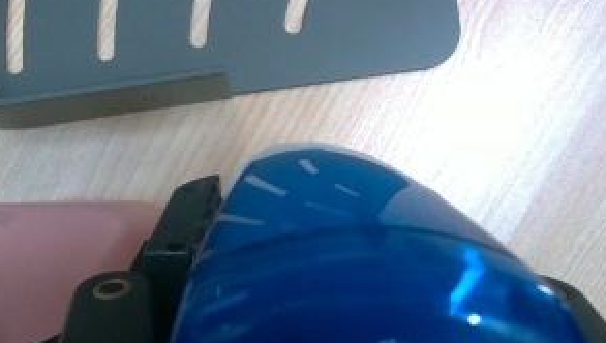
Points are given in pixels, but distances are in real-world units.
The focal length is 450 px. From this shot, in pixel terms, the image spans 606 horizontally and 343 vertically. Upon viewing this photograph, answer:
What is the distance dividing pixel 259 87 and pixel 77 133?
83 millimetres

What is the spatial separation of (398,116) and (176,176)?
100 millimetres

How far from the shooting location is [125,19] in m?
0.193

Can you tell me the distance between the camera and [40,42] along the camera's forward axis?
189mm

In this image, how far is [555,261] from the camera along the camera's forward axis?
0.669 feet

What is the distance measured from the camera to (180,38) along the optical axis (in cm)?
19.4

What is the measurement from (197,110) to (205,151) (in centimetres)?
1.8

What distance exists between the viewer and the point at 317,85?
0.199 m

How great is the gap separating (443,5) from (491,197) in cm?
8.5

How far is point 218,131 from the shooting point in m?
0.195

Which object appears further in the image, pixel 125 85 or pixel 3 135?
pixel 3 135

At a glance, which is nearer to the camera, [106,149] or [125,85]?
[125,85]

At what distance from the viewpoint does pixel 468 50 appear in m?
0.205

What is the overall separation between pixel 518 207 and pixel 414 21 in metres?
0.092

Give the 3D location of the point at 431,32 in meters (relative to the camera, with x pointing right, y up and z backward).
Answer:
(0.054, 0.059, -0.202)

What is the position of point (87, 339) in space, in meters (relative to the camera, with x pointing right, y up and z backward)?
(-0.031, -0.024, -0.061)

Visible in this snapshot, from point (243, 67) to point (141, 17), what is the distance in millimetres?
49

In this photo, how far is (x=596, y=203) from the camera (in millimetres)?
206

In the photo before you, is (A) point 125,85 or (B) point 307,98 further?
(B) point 307,98

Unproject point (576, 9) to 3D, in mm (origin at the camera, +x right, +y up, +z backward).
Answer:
(116, 69, -209)

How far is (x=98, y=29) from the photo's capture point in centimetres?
19.1
